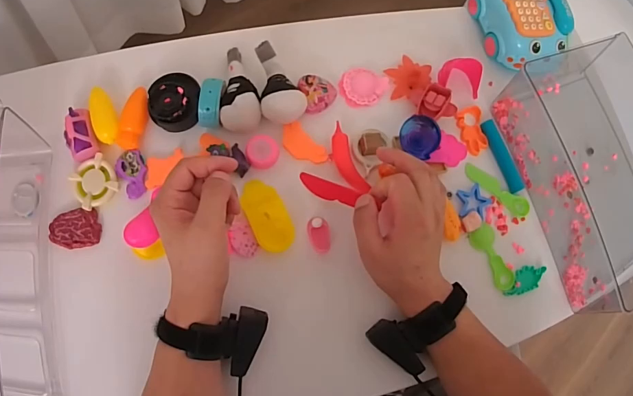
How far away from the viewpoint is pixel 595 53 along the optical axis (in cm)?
55.1

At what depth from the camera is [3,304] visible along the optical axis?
38.8 cm

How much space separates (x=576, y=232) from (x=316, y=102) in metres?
0.39

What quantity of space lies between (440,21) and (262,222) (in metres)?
0.39

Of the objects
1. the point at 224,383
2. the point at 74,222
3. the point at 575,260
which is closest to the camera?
the point at 224,383

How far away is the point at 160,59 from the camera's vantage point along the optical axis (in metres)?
0.49

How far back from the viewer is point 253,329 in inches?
15.66

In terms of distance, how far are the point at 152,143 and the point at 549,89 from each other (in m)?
0.55

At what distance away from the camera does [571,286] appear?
46.9cm

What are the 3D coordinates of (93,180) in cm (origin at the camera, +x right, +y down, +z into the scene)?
(-25.6, -1.1, 44.0)

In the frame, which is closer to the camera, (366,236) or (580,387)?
(366,236)

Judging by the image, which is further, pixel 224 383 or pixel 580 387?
pixel 580 387

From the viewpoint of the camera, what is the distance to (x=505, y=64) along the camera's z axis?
52.6 centimetres

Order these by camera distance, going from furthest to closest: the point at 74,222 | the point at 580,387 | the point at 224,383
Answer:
the point at 580,387 > the point at 74,222 > the point at 224,383

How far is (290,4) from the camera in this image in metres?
1.24

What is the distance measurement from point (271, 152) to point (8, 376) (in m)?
0.43

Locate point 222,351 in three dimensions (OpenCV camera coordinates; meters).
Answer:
(-0.087, 0.150, 0.382)

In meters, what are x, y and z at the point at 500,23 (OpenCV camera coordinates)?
(0.259, -0.231, 0.511)

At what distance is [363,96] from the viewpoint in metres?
0.51

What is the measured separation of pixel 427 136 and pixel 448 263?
0.15 meters

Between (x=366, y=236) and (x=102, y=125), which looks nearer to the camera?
(x=366, y=236)

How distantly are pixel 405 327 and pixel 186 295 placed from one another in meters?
0.22

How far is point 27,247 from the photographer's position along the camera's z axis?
1.348ft
